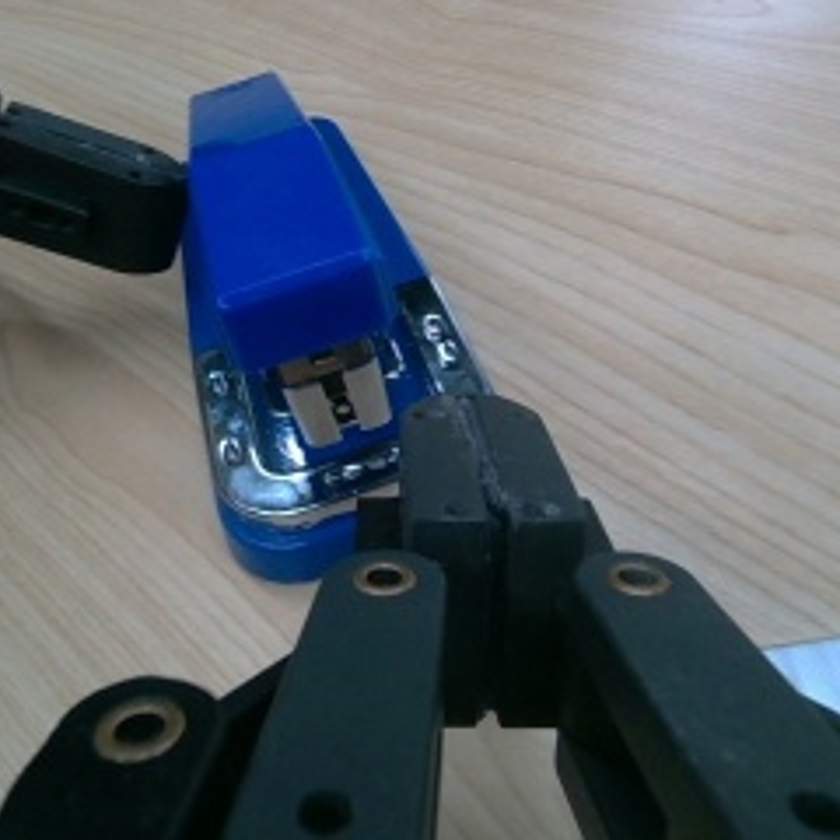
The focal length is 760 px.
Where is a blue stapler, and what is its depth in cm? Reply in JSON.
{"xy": [327, 341], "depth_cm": 10.6}
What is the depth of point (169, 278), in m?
0.200
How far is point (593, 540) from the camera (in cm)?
8.3
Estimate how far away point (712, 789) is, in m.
0.049
